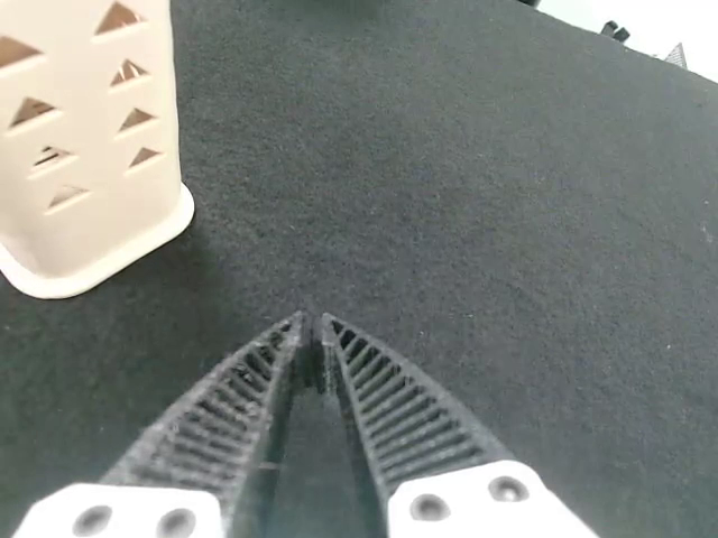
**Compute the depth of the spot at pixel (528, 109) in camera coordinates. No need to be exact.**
310 mm.

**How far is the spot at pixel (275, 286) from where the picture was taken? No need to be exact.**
206 mm.

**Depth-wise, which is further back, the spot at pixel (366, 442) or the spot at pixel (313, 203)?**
The spot at pixel (313, 203).

